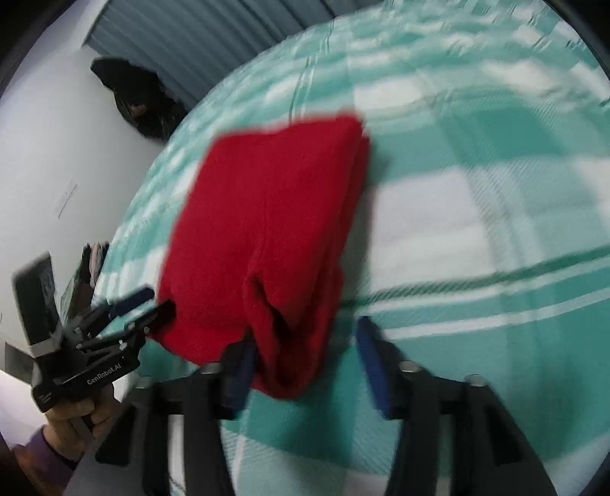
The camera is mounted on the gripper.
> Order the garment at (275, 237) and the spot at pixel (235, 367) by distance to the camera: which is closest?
the spot at pixel (235, 367)
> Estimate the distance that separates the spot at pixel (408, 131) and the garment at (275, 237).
~139 mm
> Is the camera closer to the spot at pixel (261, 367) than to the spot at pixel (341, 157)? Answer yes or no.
yes
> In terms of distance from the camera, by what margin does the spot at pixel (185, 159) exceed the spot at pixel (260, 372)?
~322 mm
